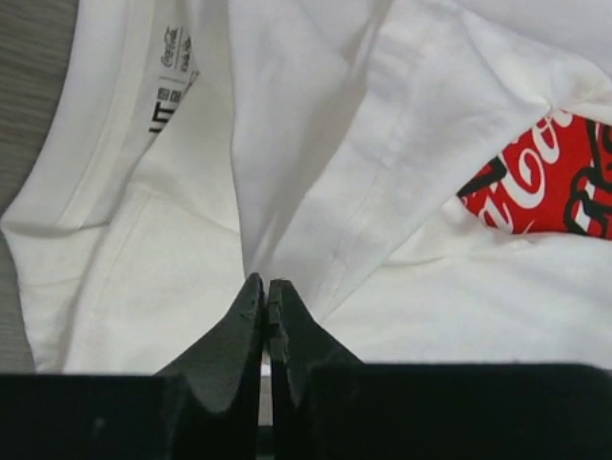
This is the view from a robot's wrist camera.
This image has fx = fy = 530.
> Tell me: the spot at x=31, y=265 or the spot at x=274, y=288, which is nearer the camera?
I'd say the spot at x=274, y=288.
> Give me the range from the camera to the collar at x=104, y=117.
It's 0.224 m away.
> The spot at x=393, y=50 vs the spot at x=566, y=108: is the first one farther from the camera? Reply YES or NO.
NO
